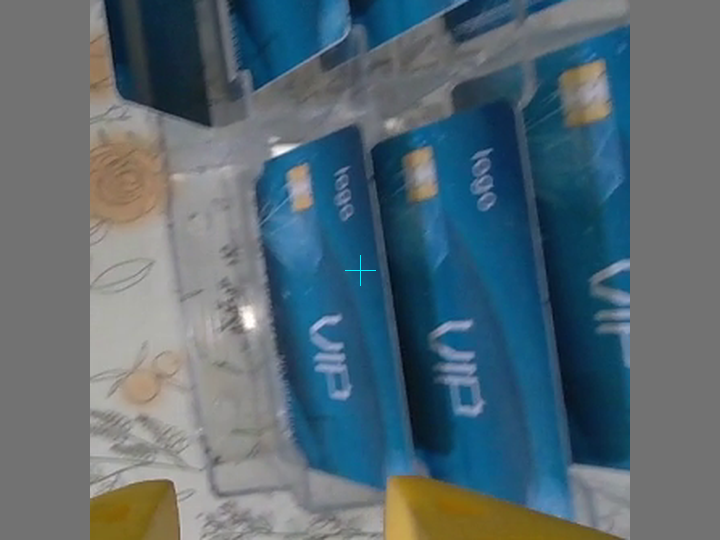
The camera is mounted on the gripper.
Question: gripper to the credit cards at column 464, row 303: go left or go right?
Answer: right

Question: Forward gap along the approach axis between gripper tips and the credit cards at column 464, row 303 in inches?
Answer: 2.0

